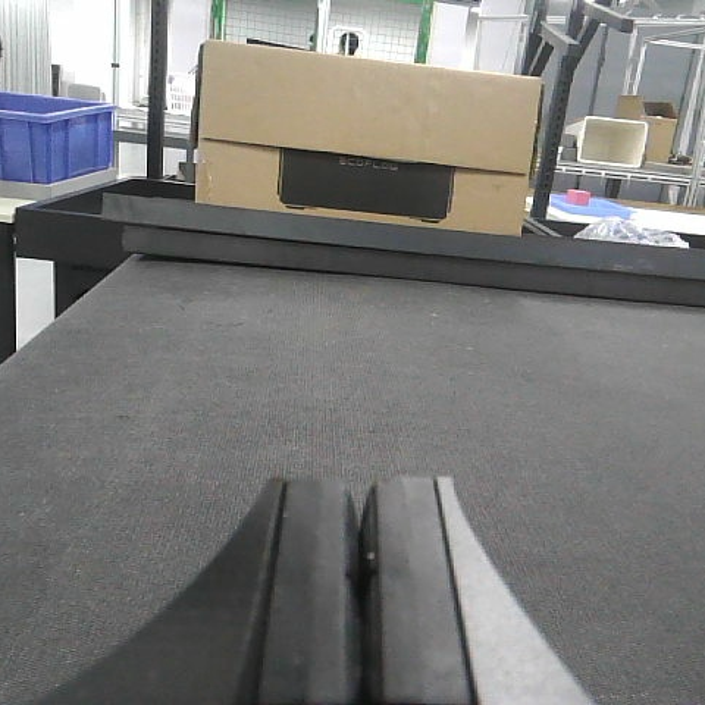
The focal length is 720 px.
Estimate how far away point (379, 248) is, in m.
0.97
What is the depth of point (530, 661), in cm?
7.7
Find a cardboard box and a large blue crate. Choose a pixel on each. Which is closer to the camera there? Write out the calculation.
Cardboard box: at (309, 132), depth ≈ 94.7 cm
Large blue crate: at (34, 138), depth ≈ 143.9 cm
Comparison: 94.7 < 143.9
Closer to the camera: cardboard box
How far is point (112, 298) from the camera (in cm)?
77.8
